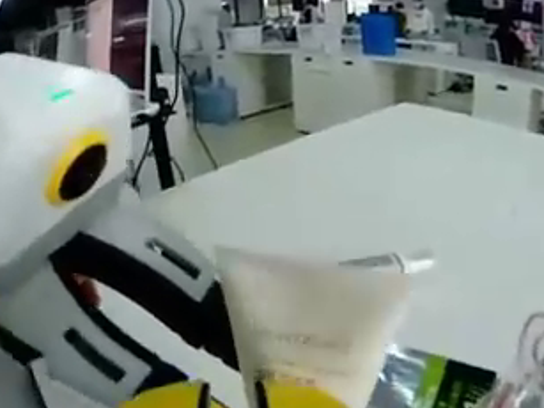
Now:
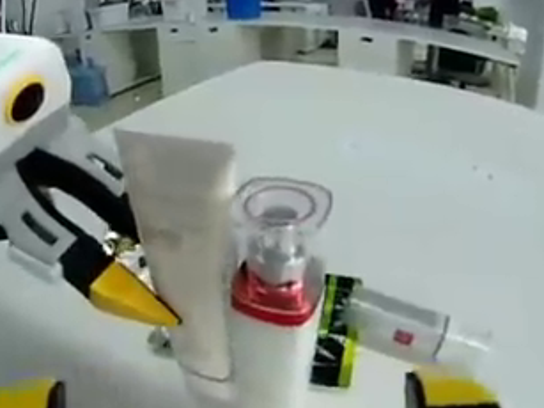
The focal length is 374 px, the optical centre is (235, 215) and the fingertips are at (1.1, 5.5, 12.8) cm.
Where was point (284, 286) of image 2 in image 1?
out of view
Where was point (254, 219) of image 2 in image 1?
[538, 373]
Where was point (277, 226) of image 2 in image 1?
out of view
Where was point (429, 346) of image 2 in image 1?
out of view
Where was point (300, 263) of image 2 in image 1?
out of view
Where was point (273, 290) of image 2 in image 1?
out of view
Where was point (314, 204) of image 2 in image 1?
out of view
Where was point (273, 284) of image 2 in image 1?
out of view
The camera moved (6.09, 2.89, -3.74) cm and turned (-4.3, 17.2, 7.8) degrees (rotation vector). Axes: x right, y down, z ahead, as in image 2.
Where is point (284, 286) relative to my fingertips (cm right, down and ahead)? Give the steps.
Match in image 1: out of view, so can't triangulate
Depth ≈ 14.9 cm
Right of the camera = (x - centre x) × depth / focal length = (284 - 235) × 14.9 / 374 = 2.0 cm
Down from the camera = (y - centre y) × depth / focal length = (286 - 215) × 14.9 / 374 = 2.8 cm
Offset = (right, down, depth) - fingertips = (2.0, 2.8, 14.9) - (1.1, 5.5, 12.8) = (0.9, -2.7, 2.1) cm
Between the fingers? no
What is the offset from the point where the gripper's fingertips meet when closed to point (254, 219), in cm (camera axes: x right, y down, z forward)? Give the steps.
Match in image 1: (538, 373)
Lens distortion: too large to triangulate
Depth ≈ 13.8 cm
Right of the camera = (x - centre x) × depth / focal length = (254 - 235) × 13.8 / 374 = 0.7 cm
Down from the camera = (y - centre y) × depth / focal length = (219 - 215) × 13.8 / 374 = 0.1 cm
Offset = (right, down, depth) - fingertips = (0.7, 0.1, 13.8) - (1.1, 5.5, 12.8) = (-0.4, -5.4, 1.0) cm
Between the fingers? no
